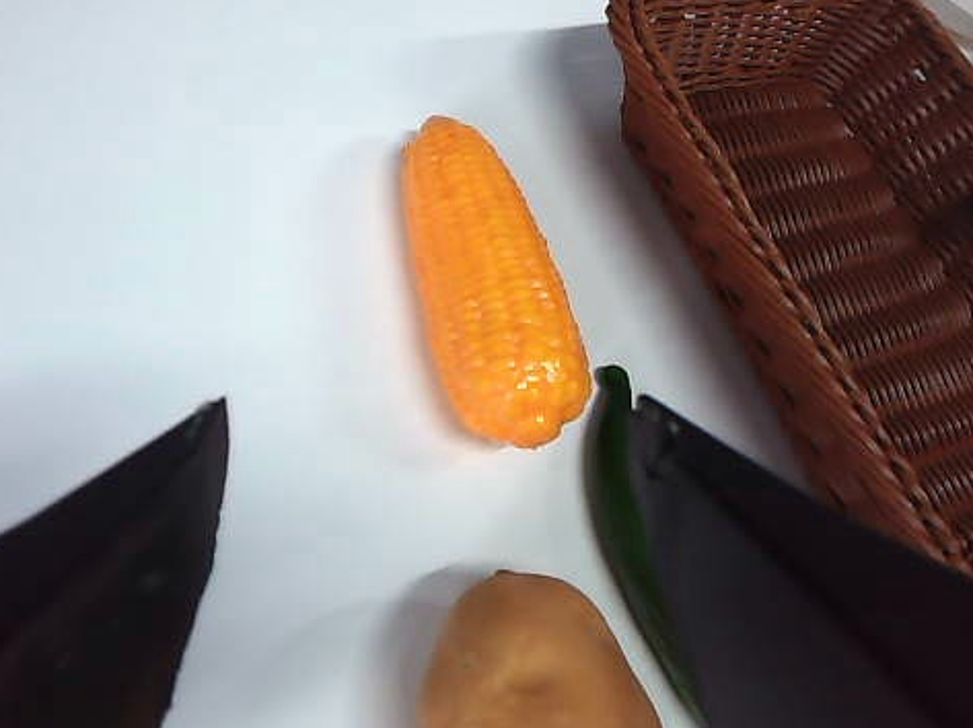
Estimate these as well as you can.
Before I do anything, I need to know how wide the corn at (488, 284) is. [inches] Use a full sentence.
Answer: The corn at (488, 284) measures 2.1 in across.
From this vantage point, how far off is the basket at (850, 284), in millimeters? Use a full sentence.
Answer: From the lens, the basket at (850, 284) is about 414 mm away.
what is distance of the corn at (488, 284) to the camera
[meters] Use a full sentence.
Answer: The corn at (488, 284) has a depth from the camera of 0.318 m.
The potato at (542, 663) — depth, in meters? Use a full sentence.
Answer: The z-distance from the camera to the potato at (542, 663) is 0.240 m.
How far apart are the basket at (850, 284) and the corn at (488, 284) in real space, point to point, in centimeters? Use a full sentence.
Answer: The distance separating the basket at (850, 284) and the corn at (488, 284) is roughly 19.2 cm.
